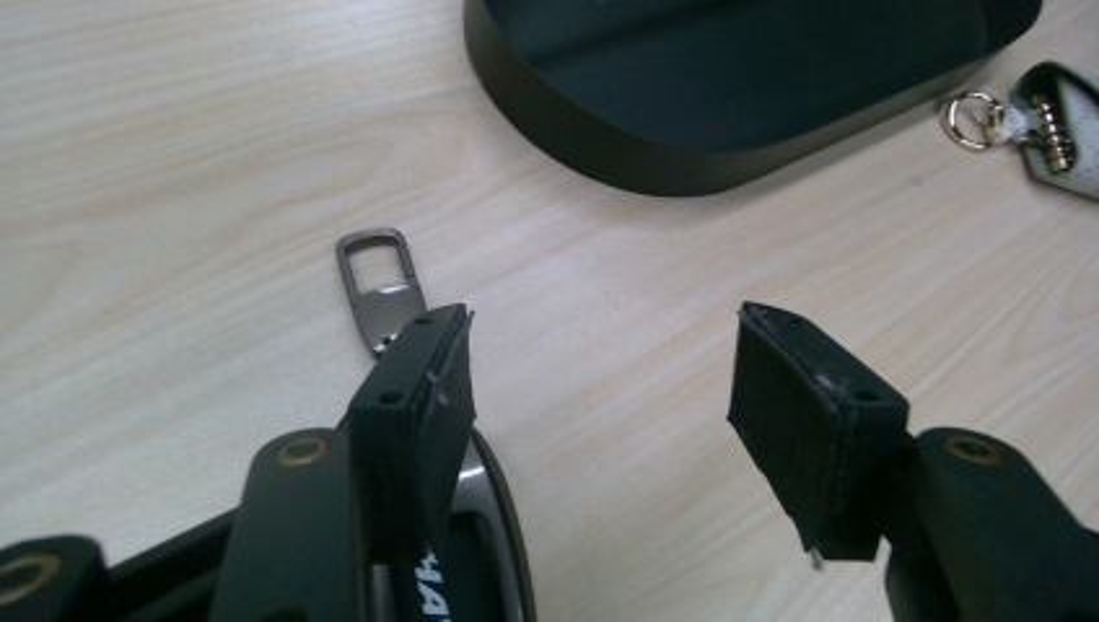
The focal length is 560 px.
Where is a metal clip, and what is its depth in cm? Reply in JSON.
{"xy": [387, 304], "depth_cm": 16.8}
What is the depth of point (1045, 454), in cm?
20.8
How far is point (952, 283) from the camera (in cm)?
22.9
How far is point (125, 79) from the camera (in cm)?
18.1
